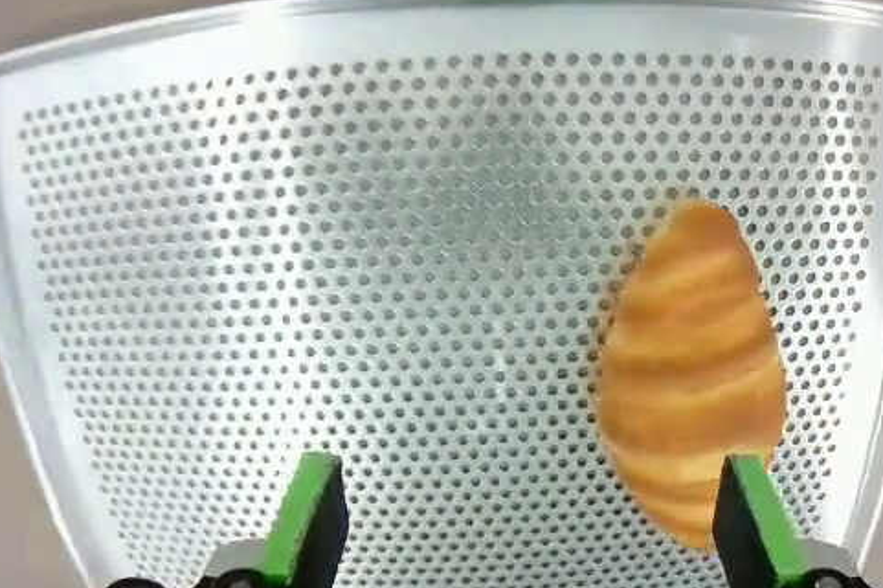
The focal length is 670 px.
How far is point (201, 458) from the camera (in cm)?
26.0
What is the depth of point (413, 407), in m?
0.257
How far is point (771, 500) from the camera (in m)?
0.113
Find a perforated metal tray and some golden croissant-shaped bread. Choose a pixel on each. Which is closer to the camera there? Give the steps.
Perforated metal tray: pixel (347, 221), depth ~ 23.7 cm
Golden croissant-shaped bread: pixel (694, 379), depth ~ 21.5 cm
Depths: 21.5 < 23.7
Closer to the camera: golden croissant-shaped bread
